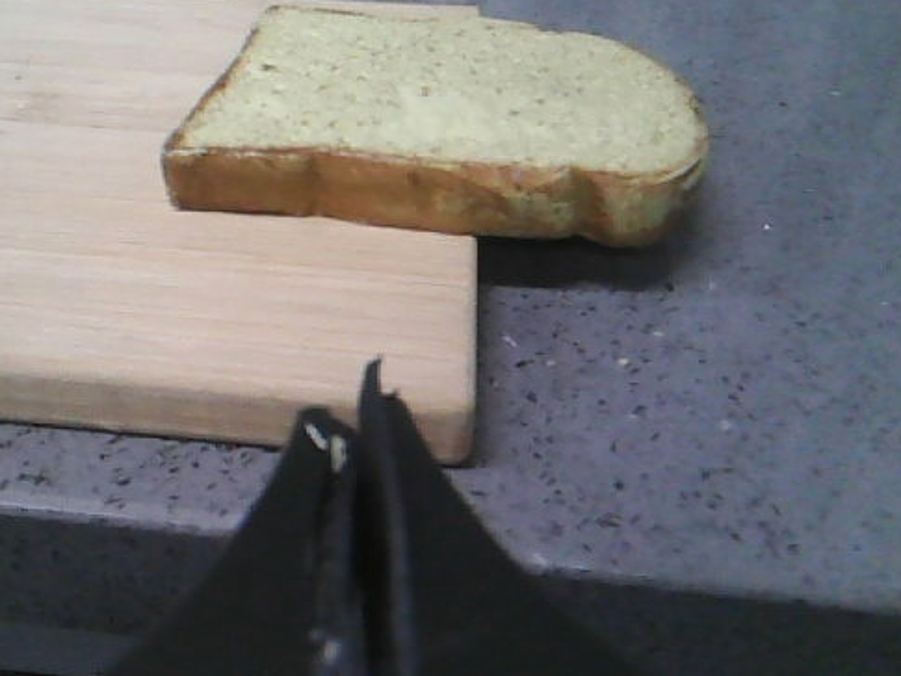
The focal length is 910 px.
Pointing the fingers straight at the bread near <444, 116> calls for a shift of 3 centimeters right and 1 centimeter up.
The approach-axis offset between the TCP and the bread near <444, 116> is 15 centimeters.
